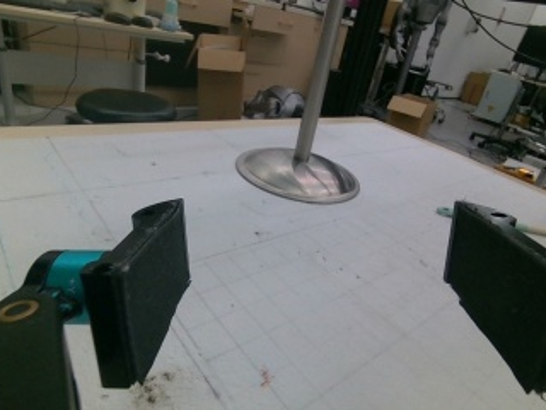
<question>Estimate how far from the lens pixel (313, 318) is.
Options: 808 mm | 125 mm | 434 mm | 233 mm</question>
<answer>233 mm</answer>
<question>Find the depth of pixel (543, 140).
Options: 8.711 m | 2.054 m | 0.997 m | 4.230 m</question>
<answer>2.054 m</answer>
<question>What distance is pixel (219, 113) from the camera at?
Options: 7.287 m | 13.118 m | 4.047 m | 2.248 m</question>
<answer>2.248 m</answer>
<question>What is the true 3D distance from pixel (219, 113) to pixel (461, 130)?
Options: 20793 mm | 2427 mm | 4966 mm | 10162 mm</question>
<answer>2427 mm</answer>
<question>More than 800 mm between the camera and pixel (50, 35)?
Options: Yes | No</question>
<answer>Yes</answer>
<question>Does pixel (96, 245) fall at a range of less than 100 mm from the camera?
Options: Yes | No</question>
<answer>No</answer>
